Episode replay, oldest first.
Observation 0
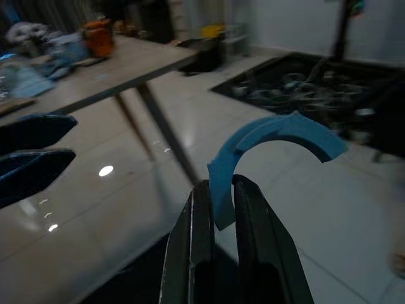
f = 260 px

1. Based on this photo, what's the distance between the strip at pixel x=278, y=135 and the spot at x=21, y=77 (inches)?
Looks like 31.2in.
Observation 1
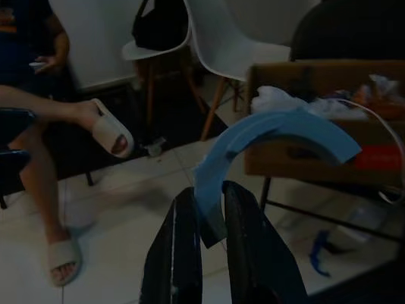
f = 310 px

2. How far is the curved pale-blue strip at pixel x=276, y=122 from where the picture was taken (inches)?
About 3.9in.
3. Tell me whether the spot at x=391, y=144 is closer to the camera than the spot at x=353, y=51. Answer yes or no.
yes
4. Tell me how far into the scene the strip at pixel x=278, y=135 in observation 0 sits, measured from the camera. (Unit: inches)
It's about 3.9in away.
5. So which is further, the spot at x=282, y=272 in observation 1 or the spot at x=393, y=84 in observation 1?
That's the spot at x=393, y=84 in observation 1.
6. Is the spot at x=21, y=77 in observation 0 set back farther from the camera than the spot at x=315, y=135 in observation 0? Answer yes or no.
yes
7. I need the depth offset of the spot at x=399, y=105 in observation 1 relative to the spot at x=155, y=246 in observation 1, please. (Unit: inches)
Something like 24.4in.
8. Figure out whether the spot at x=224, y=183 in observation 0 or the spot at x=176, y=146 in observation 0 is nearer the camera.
Going with the spot at x=224, y=183 in observation 0.
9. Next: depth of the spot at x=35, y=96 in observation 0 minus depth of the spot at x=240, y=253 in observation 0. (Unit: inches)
My estimate is 21.4in.
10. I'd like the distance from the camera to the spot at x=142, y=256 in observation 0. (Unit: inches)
Around 38.5in.
